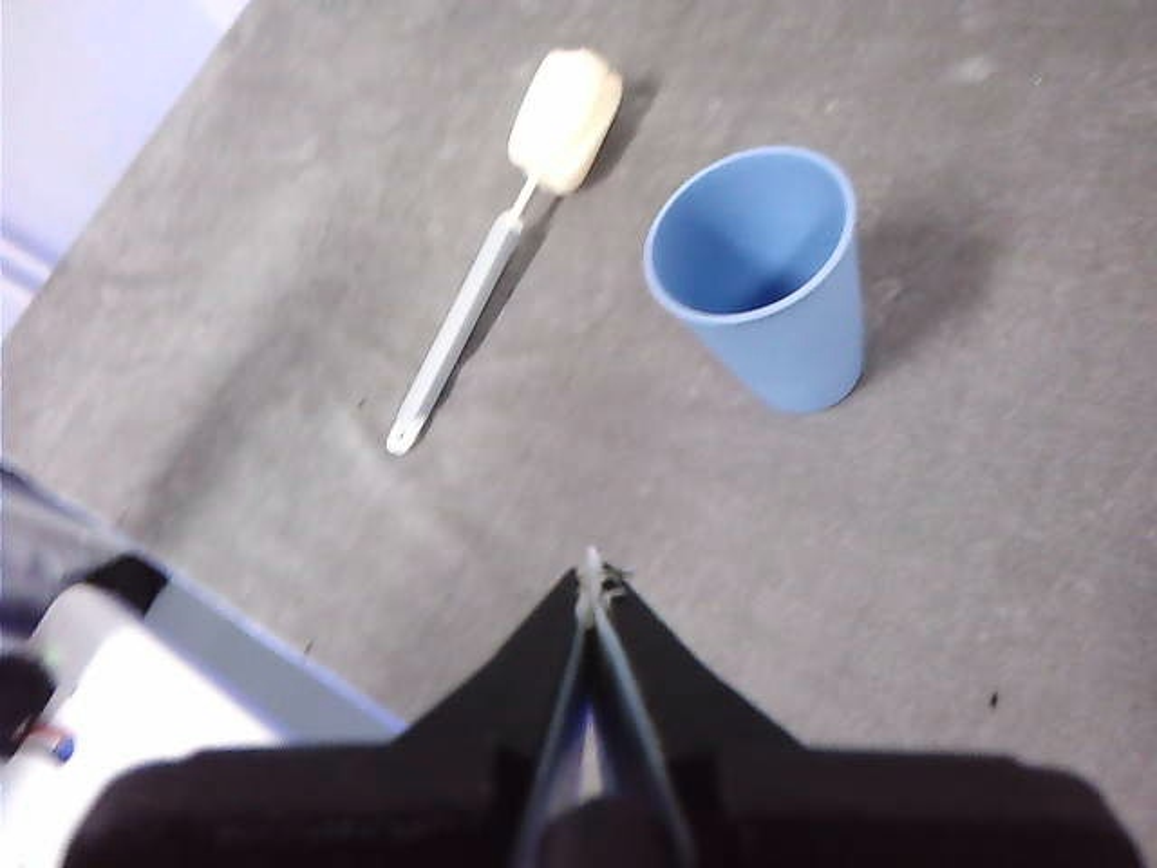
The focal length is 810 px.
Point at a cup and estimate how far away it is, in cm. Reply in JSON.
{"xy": [763, 273], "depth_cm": 38.5}
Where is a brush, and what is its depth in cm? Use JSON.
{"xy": [498, 254], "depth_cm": 50.8}
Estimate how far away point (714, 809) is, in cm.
6.0
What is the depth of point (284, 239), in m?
0.64
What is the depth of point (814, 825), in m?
0.05
